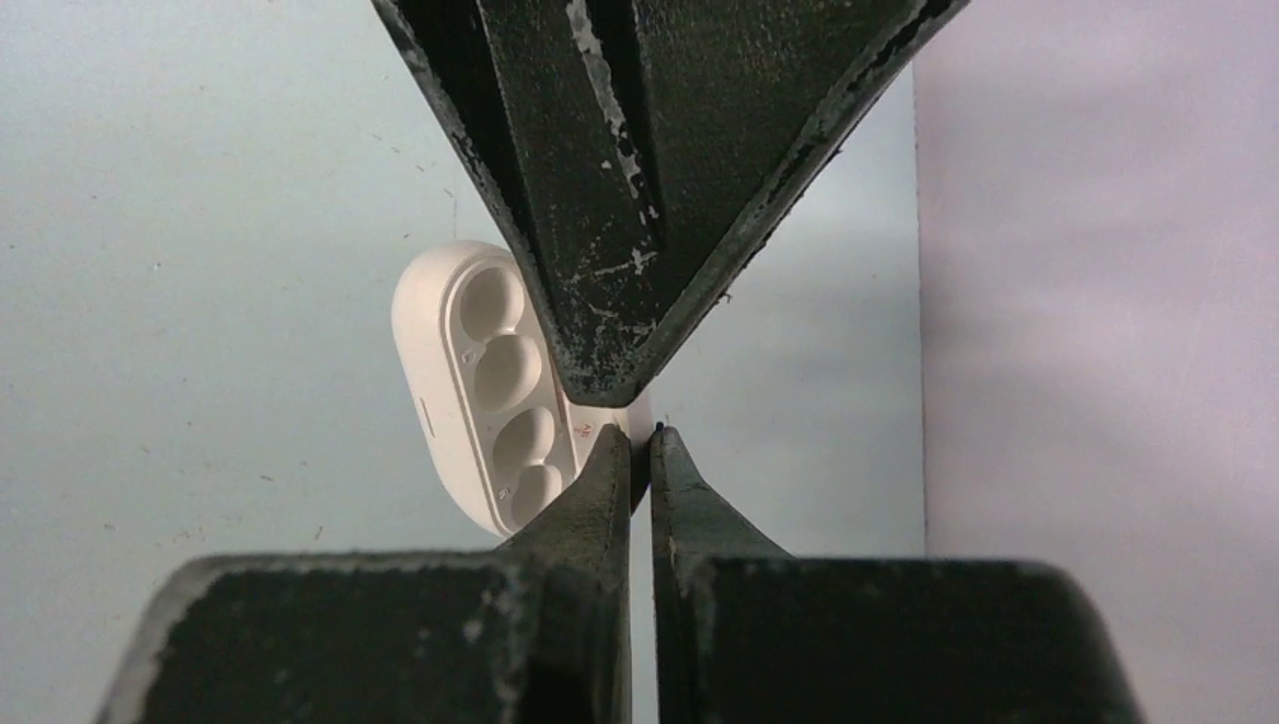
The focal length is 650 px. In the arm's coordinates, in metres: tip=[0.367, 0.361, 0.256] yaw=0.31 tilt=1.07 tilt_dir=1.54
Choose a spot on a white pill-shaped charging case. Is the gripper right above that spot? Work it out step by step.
White pill-shaped charging case: pixel (509, 433)
Going straight down, the gripper lands at: (420, 429)
Gap right in the image ≈ -0.032 m (as if seen from straight overhead; perspective puts the point's pixel right of the landing spot)
Gap up in the image ≈ 0.002 m
Image right, in the arm's axes = (cos(yaw), sin(yaw)) = (cos(0.31), sin(0.31)) = (0.952, 0.305)
Image up, in the arm's axes = (-sin(yaw), cos(yaw)) = (-0.305, 0.952)
Move = gap right × image right + gap up × image up = -0.032 × (0.952, 0.305) + 0.002 × (-0.305, 0.952) = (-0.031, -0.008) m
Target = tip + move = (0.367, 0.361) + (-0.031, -0.008) = (0.336, 0.353) m
Length of the move = √((-0.031)² + (-0.008)²) = 0.032 m
Lined up (within 0.02 m)? 0.032 ≥ 0.02, so no
